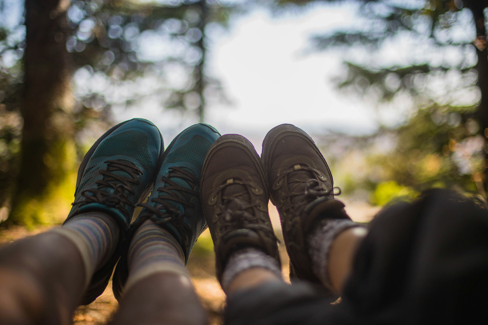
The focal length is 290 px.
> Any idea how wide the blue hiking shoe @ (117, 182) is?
About 11.4 centimetres across.
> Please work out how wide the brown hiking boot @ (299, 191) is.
It measures about 10.1 centimetres.
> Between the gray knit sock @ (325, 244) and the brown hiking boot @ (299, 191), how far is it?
Around 11.1 centimetres.
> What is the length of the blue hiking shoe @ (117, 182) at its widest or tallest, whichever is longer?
It measures roughly 30.6 centimetres.
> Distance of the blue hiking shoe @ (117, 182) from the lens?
43.3 centimetres.
